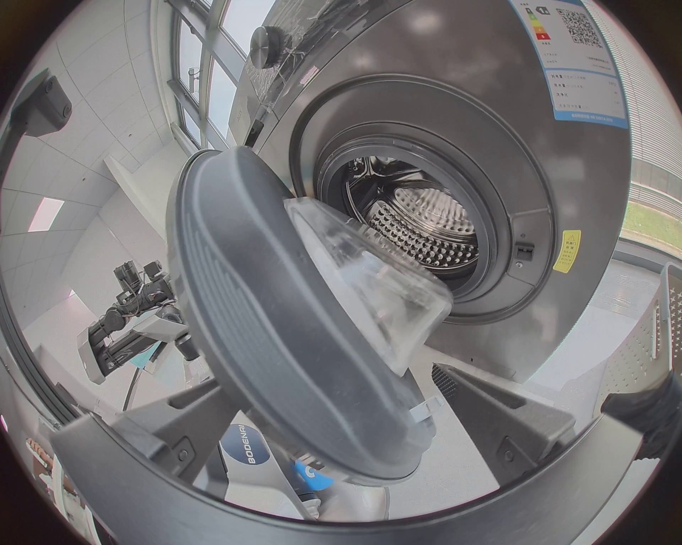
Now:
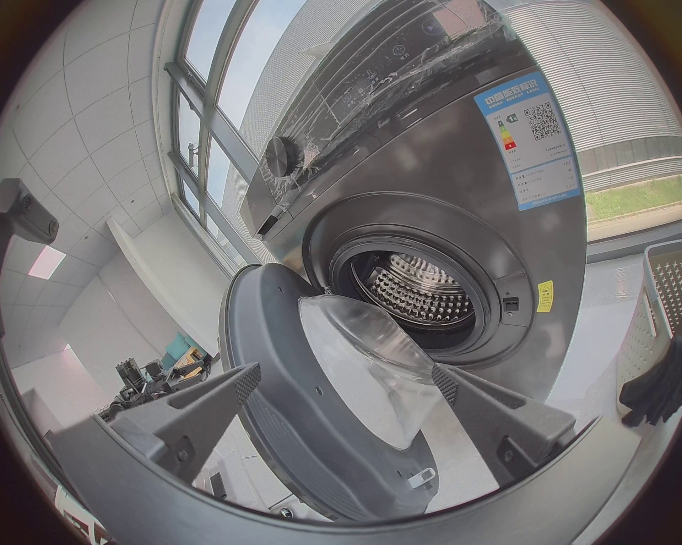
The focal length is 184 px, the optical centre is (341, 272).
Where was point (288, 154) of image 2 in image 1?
[271, 41]
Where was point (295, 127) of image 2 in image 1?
[281, 14]
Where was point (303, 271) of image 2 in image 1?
[290, 184]
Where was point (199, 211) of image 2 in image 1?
[200, 139]
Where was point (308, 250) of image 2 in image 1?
[296, 162]
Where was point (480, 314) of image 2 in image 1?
[485, 256]
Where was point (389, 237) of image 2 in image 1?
[389, 139]
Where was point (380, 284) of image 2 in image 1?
[380, 218]
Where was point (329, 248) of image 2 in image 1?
[318, 157]
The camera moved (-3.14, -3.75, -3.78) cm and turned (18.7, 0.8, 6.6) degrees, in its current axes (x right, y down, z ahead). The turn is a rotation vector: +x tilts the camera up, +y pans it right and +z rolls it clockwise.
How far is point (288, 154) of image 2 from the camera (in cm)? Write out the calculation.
Match in image 1: (271, 41)
Lens distortion: too large to triangulate
Estimated depth: about 21.0 cm
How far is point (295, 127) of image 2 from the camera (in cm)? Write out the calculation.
Match in image 1: (281, 14)
Lens distortion: too large to triangulate
Estimated depth: about 19.0 cm
